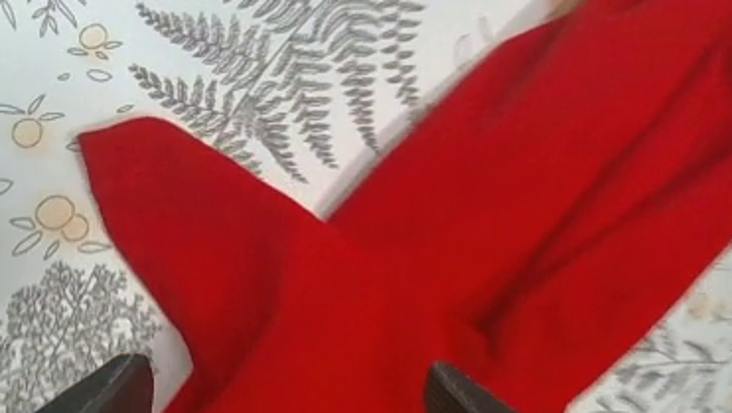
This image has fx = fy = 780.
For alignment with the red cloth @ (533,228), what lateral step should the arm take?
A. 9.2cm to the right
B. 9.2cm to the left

A.

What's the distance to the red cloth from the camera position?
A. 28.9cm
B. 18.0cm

A.

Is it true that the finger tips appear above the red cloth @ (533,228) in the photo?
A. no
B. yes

A.

